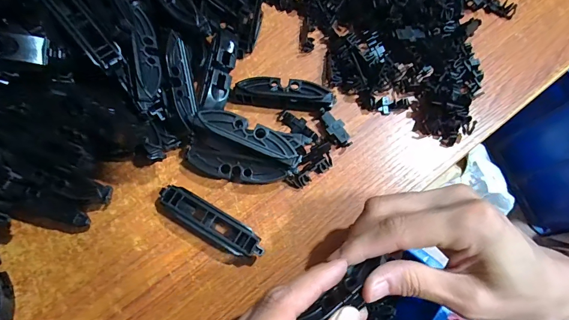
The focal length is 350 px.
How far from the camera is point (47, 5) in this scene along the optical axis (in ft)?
0.746

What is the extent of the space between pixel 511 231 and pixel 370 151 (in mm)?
116

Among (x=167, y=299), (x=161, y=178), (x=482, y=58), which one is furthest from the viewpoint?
(x=482, y=58)

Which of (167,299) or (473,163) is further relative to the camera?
(473,163)

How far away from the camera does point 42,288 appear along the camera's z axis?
24.1cm

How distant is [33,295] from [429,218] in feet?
0.848

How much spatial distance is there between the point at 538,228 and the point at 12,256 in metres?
0.997

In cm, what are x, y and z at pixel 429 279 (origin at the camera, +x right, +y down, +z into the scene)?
(7.4, 6.1, 18.0)

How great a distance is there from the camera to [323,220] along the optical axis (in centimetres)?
25.6

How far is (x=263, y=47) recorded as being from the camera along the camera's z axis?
0.979 ft

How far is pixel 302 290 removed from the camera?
168 millimetres

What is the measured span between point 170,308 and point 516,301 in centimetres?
20.3

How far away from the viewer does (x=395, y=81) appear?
0.286 m

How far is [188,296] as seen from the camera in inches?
9.48

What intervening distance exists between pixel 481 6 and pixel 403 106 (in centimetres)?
11.7

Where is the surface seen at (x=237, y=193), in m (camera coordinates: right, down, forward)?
(-0.035, 0.025, 0.262)

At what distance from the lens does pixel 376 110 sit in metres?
0.280

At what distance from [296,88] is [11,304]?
0.245m

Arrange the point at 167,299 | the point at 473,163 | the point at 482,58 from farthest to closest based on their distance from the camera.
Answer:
the point at 473,163 → the point at 482,58 → the point at 167,299

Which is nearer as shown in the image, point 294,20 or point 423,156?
point 423,156

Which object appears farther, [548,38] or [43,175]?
[548,38]

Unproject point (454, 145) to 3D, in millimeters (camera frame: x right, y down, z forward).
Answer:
(130, -11, 271)

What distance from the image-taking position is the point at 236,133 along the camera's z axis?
0.240m
